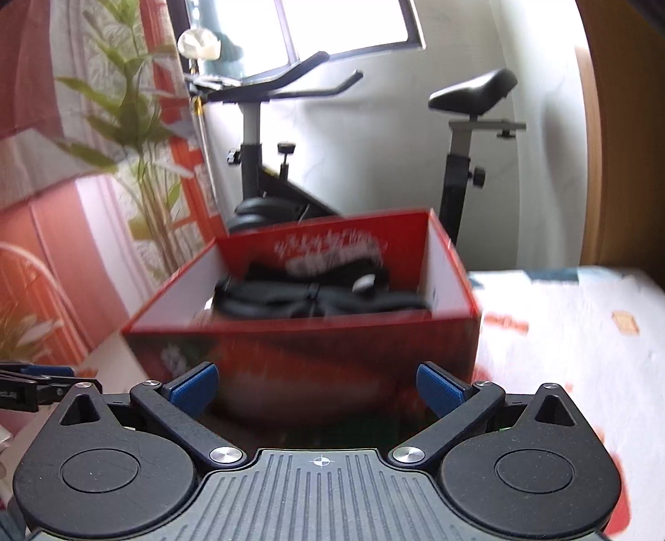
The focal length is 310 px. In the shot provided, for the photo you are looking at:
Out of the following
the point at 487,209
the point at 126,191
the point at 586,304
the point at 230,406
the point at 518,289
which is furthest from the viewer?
the point at 487,209

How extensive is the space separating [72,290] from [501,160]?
4.221ft

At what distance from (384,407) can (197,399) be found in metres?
0.171

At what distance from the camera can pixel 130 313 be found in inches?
23.39

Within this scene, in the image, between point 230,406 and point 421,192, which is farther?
point 421,192

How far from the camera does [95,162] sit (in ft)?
1.576

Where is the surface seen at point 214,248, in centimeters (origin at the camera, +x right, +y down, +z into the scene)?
(-15.6, -6.2, 44.5)

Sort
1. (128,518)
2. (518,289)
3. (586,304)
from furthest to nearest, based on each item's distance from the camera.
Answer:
1. (518,289)
2. (586,304)
3. (128,518)

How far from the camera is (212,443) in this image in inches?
2.38

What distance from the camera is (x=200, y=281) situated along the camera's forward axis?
39.6 cm

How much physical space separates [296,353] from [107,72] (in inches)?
29.12

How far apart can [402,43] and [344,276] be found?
37.71 inches

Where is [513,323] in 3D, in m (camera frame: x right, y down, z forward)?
(0.252, 0.043, 0.344)

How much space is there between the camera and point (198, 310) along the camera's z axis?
371 millimetres

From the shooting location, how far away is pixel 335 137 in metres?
1.060

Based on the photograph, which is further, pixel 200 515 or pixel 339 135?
pixel 339 135

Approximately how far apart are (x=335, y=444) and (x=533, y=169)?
94.7cm

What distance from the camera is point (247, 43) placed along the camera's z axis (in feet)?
3.597

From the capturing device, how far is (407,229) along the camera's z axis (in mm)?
395

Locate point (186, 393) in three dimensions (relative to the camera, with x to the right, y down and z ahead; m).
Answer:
(-0.047, 0.036, 0.099)

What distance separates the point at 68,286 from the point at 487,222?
1.270 m

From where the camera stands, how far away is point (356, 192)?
114.0cm

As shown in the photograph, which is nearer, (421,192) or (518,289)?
(518,289)
